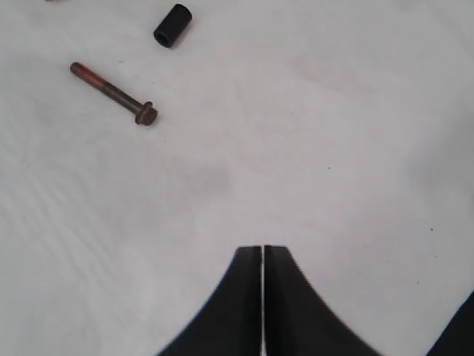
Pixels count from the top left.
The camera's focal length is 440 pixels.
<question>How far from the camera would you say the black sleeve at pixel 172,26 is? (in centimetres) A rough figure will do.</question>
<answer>37 centimetres</answer>
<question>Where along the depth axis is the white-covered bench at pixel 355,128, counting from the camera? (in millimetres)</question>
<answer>408 millimetres</answer>
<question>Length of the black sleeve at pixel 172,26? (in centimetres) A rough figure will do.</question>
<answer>4 centimetres</answer>
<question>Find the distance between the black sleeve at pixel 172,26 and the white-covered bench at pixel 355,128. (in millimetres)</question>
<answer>187 millimetres</answer>
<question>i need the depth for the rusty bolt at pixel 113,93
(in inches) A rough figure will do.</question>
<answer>14 inches</answer>
